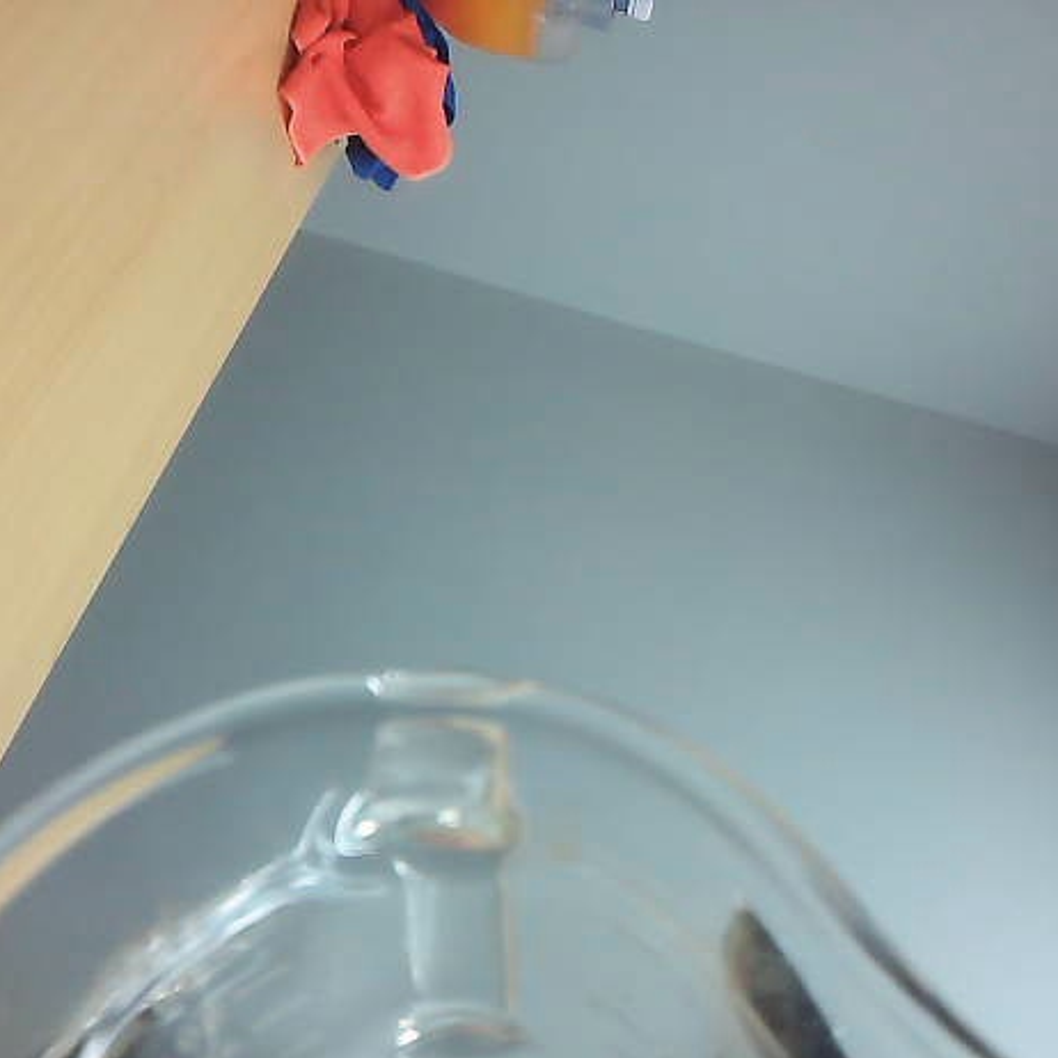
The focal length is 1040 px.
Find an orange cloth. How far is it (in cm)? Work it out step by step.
Pixel: (365, 79)
Opposite edges: (280, 89), (443, 89)
Size in pixels = 443 - 280 = 163 px
True size: about 12.2 cm
Distance = focal length * true size / size in pixels = 1040 * 12.2 / 163 = 77.8 cm
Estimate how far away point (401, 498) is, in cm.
208.2
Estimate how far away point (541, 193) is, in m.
2.234
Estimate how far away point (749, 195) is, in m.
2.117
